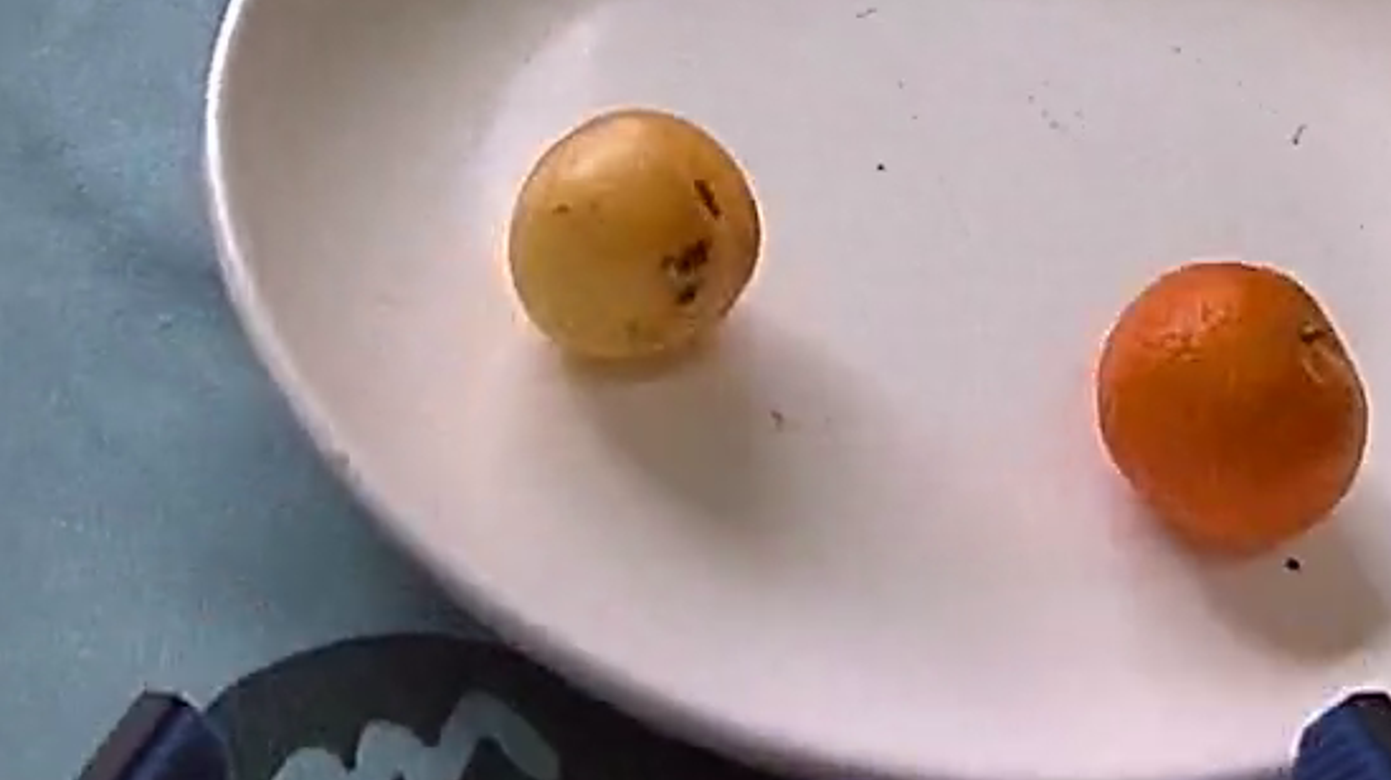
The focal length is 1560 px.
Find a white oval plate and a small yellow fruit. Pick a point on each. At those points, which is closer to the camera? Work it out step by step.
White oval plate: at (1014, 46), depth ~ 31.2 cm
Small yellow fruit: at (634, 219), depth ~ 22.3 cm
Compare the depths: 22.3 < 31.2
Closer: small yellow fruit
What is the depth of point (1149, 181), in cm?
29.4
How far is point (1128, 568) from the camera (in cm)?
23.4
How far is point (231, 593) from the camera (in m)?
0.211
